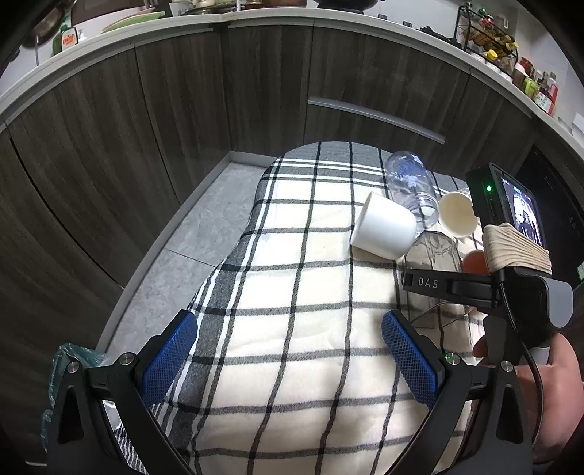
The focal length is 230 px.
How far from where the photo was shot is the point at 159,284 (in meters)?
0.734

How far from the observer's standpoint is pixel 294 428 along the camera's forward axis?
15.1 centimetres

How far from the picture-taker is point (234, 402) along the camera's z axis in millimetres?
163

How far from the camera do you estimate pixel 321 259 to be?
257mm

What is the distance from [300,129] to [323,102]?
16.9 centimetres

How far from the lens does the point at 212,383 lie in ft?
0.562

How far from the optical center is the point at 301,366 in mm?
187

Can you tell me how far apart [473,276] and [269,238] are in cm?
22.0

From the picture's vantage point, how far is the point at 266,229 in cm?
28.0

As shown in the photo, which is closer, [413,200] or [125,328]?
[413,200]

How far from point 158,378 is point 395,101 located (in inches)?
37.58

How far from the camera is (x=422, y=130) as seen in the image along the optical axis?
696 mm

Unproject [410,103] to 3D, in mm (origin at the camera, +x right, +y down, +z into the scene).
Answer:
(460, -544, 629)

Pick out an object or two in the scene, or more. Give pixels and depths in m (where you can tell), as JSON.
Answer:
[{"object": "glass", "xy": [434, 252]}, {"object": "grey tiled floor", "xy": [204, 234], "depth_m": 0.879}]

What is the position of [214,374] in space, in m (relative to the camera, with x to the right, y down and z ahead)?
(-0.070, 0.119, 0.177)

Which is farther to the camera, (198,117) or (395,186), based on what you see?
(198,117)

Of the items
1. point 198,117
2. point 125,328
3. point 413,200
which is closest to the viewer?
point 413,200

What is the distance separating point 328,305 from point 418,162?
0.249m
